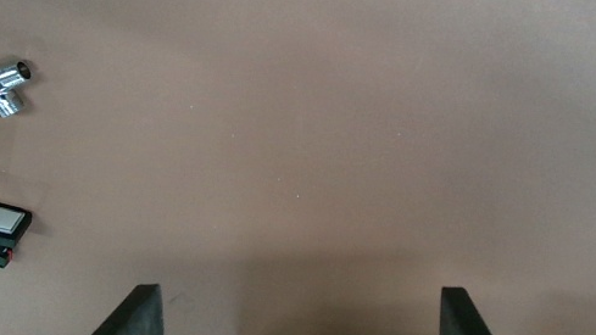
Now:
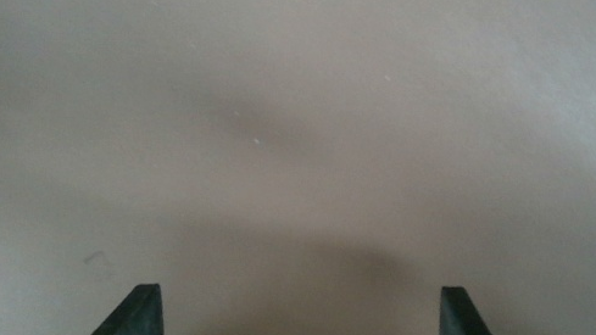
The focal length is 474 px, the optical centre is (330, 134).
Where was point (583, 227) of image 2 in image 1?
[550, 209]
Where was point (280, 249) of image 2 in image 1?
[326, 264]
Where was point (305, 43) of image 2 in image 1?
[327, 118]
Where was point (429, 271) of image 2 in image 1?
[440, 257]
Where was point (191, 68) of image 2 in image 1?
[233, 152]
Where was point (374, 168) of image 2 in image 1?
[393, 198]
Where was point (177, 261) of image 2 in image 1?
[245, 287]
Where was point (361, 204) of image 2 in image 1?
[385, 223]
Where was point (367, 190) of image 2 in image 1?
[389, 214]
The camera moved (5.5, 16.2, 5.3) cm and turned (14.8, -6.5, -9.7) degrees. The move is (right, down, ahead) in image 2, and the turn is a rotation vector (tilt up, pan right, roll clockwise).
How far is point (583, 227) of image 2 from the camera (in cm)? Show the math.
Same point in image 1: (550, 209)
Lens distortion: small
Without the rotation = (550, 209) rotated by (-14.8, 6.5, 9.7) degrees = (614, 401)
Parallax in y = 401 - 227 = 174 px
Pixels from centre = 401 - 134 = 267 px
Depth = (focal length · move down - pixels from centre · move ahead) / parallax = (474 · 16.2 - 267 · 5.3) / 174 = (7678.8 - 1415.1) / 174 = 6263.7 / 174 = 36.0 cm
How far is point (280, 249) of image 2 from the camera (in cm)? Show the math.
Same point in image 1: (326, 264)
Lens distortion: small
Without the rotation = (326, 264) rotated by (-14.8, 6.5, 9.7) degrees = (347, 411)
Parallax in y = 411 - 249 = 162 px
Pixels from centre = 411 - 134 = 277 px
Depth = (focal length · move down - pixels from centre · move ahead) / parallax = (474 · 16.2 - 277 · 5.3) / 162 = (7678.8 - 1468.1) / 162 = 6210.7 / 162 = 38.3 cm
